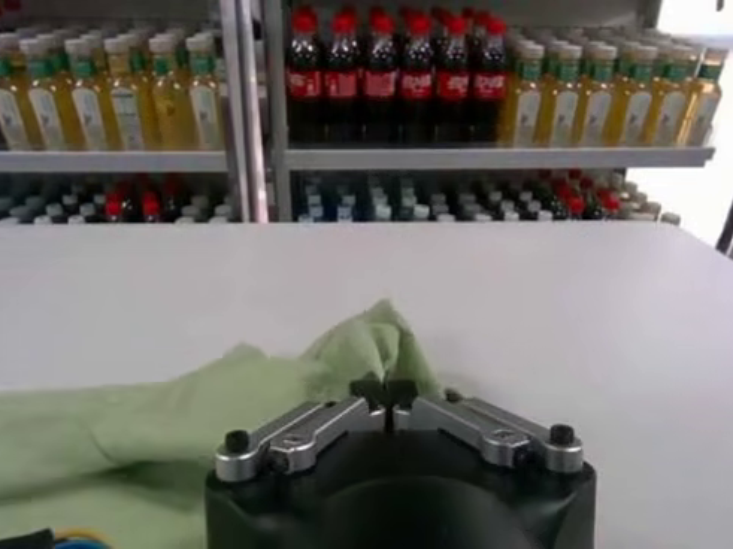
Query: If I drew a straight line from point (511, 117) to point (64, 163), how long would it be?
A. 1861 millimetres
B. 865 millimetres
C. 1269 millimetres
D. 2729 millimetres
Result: B
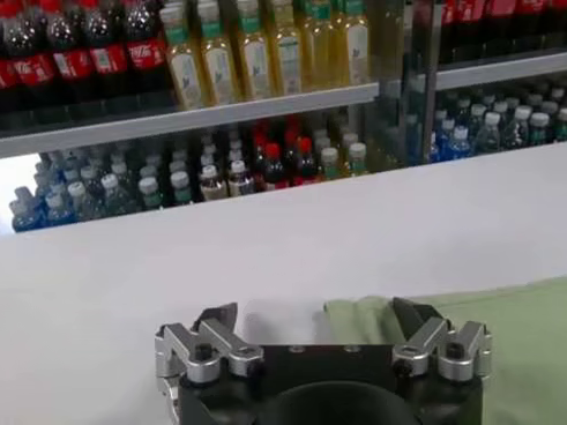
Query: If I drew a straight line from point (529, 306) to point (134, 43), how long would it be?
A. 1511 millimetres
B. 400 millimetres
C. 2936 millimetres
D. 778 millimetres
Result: D
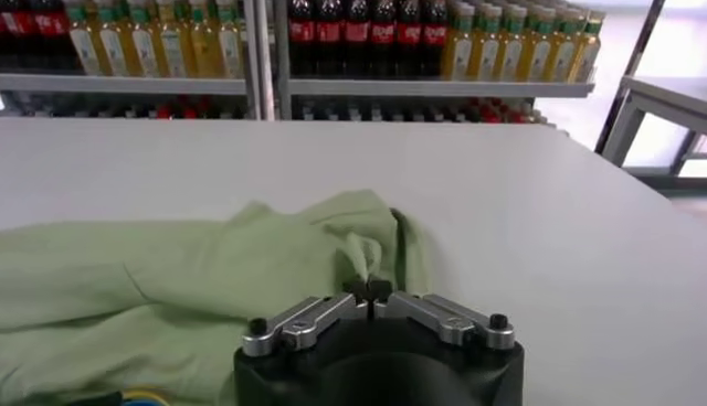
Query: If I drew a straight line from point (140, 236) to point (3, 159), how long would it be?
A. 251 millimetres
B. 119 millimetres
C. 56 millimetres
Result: A
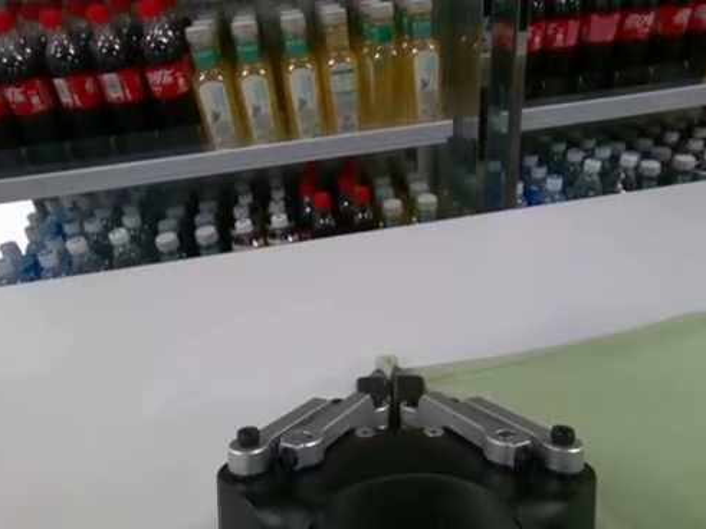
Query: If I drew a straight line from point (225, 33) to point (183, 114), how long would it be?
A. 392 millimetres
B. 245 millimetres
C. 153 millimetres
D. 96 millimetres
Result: C
